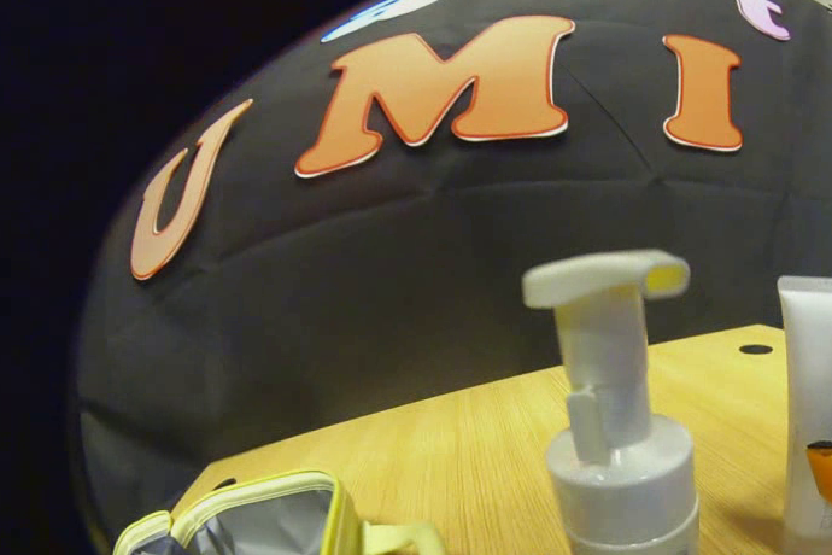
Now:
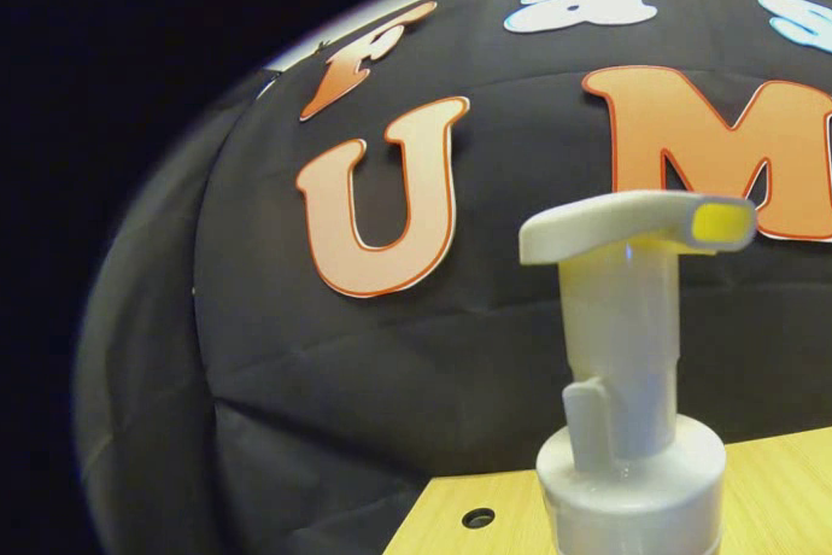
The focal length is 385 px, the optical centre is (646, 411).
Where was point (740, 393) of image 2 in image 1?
[464, 314]
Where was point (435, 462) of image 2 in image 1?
[204, 440]
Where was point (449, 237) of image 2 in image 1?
[198, 206]
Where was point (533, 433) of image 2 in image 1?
[266, 387]
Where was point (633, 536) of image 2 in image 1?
moved
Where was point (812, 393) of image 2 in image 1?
hidden
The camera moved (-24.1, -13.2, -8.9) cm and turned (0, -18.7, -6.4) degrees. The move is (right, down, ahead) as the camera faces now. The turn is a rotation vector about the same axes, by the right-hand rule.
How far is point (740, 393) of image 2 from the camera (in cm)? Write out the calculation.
Same point in image 1: (464, 314)
Lens distortion: too large to triangulate
Depth: about 63.3 cm
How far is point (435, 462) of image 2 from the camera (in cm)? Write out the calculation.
Same point in image 1: (204, 440)
Lens distortion: too large to triangulate
Depth: about 63.2 cm
